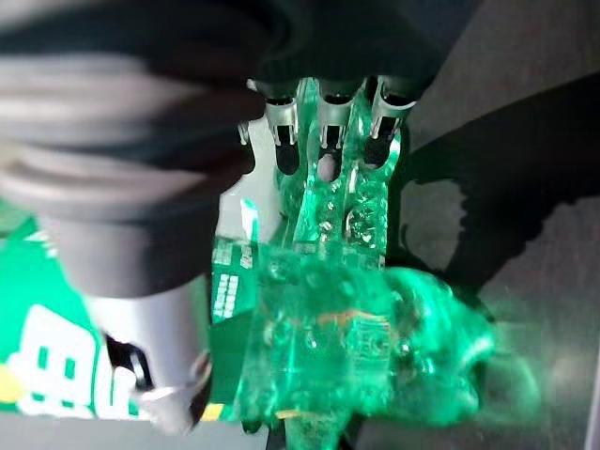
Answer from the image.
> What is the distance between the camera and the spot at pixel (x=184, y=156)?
5.3 cm
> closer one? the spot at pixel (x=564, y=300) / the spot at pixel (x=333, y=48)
the spot at pixel (x=333, y=48)
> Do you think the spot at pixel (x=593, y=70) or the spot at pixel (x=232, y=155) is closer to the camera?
the spot at pixel (x=232, y=155)
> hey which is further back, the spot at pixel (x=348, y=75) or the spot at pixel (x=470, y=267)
the spot at pixel (x=470, y=267)
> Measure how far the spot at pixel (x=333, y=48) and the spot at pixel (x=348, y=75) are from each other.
1.3 cm
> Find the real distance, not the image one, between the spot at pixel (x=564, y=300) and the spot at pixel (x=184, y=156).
13.6 cm
